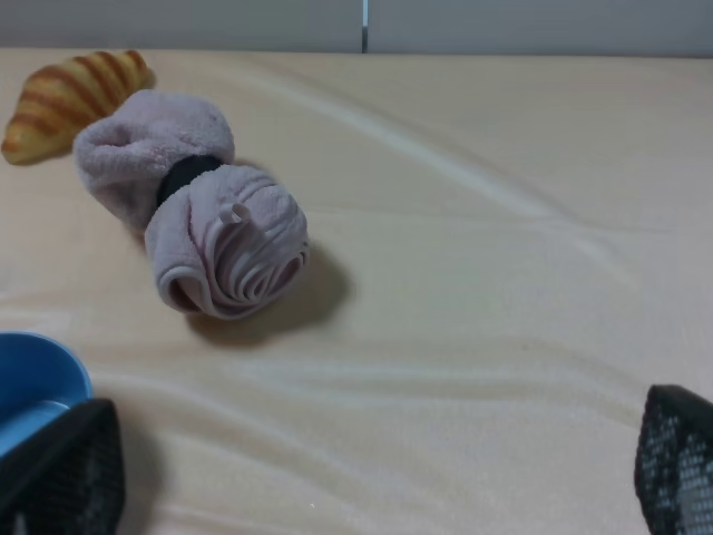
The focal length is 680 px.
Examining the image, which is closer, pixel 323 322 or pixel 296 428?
pixel 296 428

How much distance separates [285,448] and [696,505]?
1.065ft

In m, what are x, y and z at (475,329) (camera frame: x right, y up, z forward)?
(0.077, -0.041, 0.453)

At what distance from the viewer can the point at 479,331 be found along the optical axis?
452 millimetres

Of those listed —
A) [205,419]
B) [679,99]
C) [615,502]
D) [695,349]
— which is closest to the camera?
[615,502]

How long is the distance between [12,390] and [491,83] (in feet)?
1.531

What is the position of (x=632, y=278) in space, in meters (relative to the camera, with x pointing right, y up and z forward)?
(0.192, -0.007, 0.482)

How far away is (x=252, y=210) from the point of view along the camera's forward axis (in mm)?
423

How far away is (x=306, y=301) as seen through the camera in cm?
46.8

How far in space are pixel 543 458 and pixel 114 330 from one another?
0.284 metres

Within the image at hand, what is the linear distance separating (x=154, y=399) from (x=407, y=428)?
0.511 feet

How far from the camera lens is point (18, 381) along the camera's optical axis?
0.403 meters

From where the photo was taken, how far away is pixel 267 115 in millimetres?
601

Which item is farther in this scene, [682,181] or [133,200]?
[682,181]

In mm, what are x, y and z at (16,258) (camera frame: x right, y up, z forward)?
(-247, 7, 494)

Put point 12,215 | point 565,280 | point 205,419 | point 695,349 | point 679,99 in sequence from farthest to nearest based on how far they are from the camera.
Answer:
point 679,99 > point 12,215 > point 565,280 > point 695,349 > point 205,419

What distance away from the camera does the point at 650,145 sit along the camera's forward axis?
573 mm

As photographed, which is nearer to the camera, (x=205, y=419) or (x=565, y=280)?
(x=205, y=419)

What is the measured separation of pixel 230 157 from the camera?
1.594 ft

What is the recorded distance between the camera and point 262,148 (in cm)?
57.2

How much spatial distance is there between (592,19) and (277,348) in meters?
0.436

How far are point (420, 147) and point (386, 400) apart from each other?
24.2cm

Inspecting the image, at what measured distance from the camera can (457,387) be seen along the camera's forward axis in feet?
1.393
